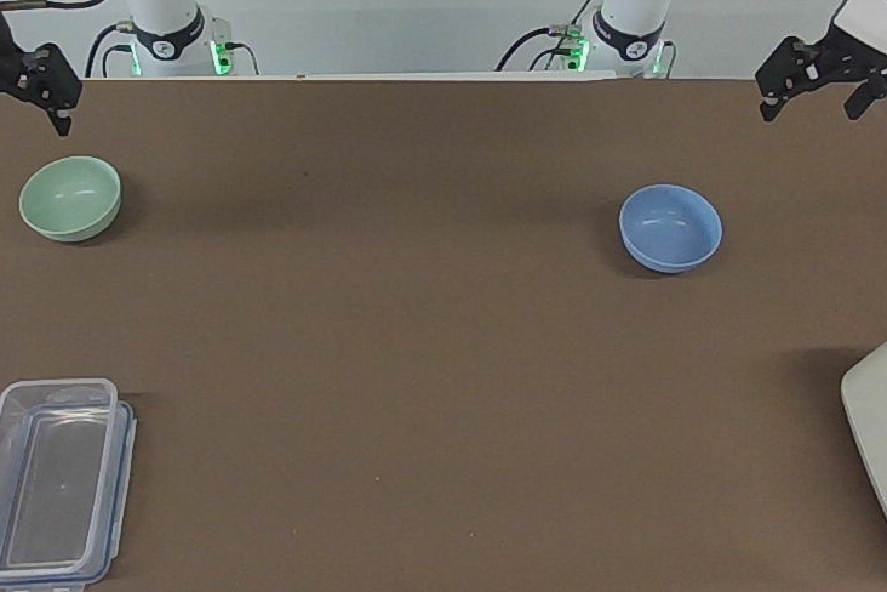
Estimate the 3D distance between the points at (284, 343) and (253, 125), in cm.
39.1
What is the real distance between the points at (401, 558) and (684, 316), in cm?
48.4
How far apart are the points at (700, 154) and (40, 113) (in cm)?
104.8
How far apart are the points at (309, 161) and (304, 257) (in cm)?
17.5
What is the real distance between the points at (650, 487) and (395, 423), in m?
0.31
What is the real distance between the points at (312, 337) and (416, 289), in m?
0.16
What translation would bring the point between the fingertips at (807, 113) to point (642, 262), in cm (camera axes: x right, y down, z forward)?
-8.8, 16.9, 25.7
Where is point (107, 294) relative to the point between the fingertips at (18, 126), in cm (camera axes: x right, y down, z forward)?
-1.6, 19.1, 26.2
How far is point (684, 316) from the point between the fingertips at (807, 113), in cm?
32.7
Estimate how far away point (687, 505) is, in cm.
85.7
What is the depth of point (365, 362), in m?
0.95
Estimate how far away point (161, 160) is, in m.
1.14
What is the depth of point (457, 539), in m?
0.83
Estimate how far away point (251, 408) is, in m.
0.91
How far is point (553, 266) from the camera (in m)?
1.04
